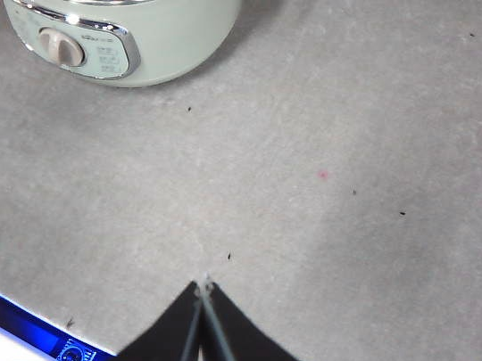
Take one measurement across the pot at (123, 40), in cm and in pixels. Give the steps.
Physical size ≈ 19.1 cm
Opposite edges: (24, 44), (220, 44)
Size in the image = 220 − 24 = 196 px
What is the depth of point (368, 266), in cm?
40.9
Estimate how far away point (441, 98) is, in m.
0.458
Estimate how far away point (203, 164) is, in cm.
42.8
